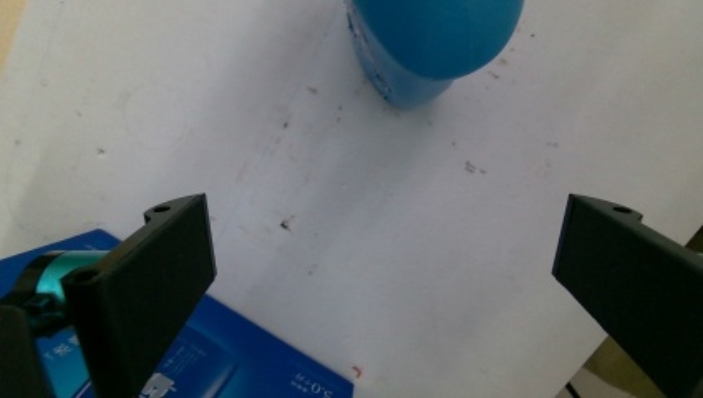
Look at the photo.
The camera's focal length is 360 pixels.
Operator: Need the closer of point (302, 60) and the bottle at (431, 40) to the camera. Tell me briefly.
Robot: The bottle at (431, 40), I think.
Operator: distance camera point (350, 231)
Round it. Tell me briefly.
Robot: About 27 cm from the camera.
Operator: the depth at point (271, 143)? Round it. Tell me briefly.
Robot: That's 26 cm.
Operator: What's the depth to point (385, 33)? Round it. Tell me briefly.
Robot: The camera is 11 cm from point (385, 33).
